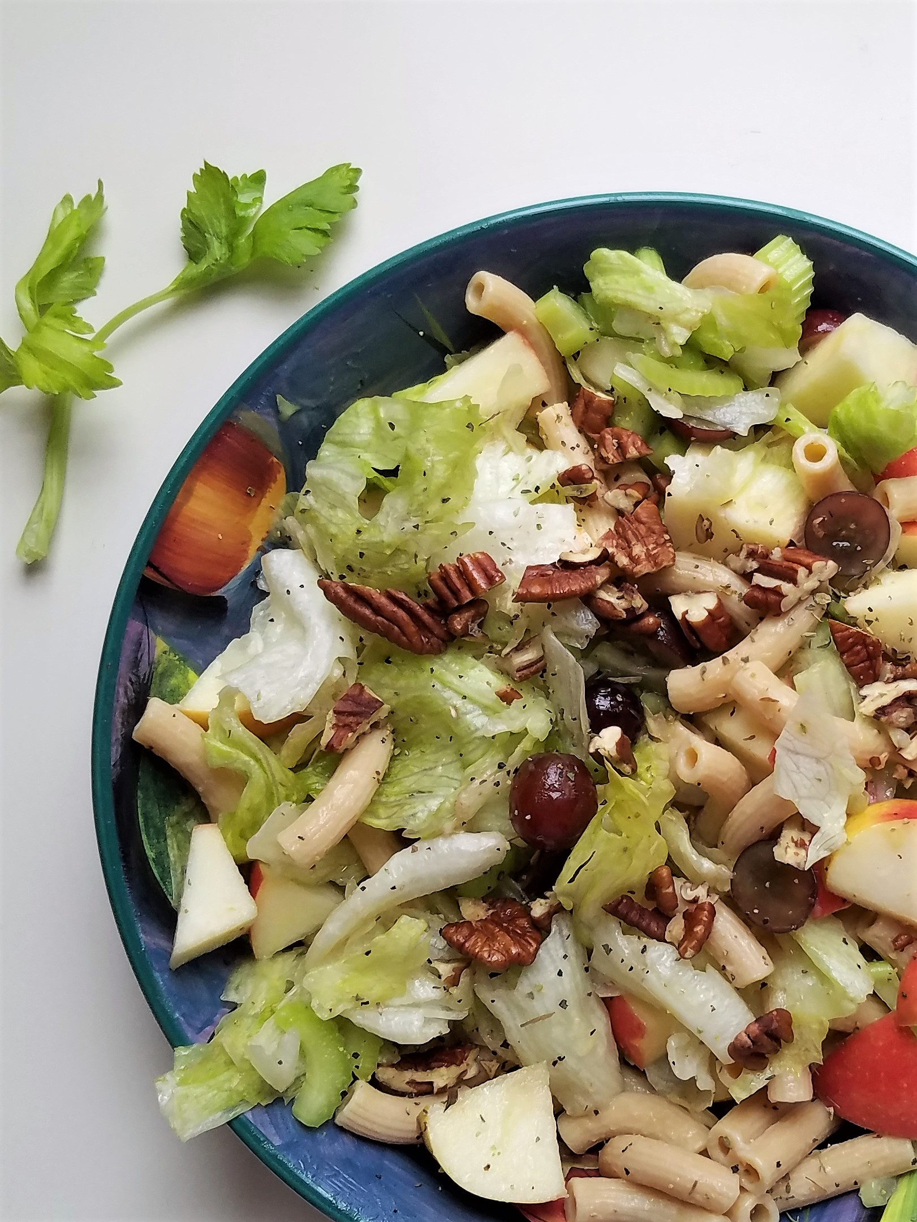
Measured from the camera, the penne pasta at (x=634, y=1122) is 35.6cm away.
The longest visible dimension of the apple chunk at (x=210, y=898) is 3.3cm.
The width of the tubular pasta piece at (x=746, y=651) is 1.1cm.
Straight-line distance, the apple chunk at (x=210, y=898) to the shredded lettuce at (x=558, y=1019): 9.3cm.
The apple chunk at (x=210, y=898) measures 1.9cm across.
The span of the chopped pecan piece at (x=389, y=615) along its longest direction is 3.6cm.
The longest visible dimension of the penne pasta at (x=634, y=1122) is 3.7cm.
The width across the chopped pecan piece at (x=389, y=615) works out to 1.3cm.
